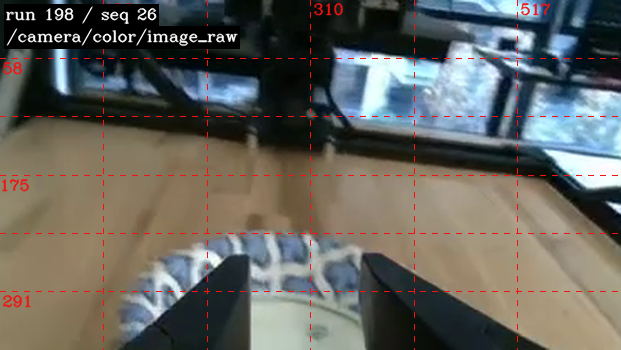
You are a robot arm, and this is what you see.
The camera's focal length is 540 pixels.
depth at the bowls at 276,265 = 36.6 centimetres
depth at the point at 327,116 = 77.3 centimetres
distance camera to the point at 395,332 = 8.5 centimetres
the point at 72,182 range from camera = 54.8 centimetres
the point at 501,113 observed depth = 266.9 centimetres
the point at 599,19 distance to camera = 218.1 centimetres
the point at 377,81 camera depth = 317.9 centimetres
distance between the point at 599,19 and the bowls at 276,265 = 223.4 centimetres
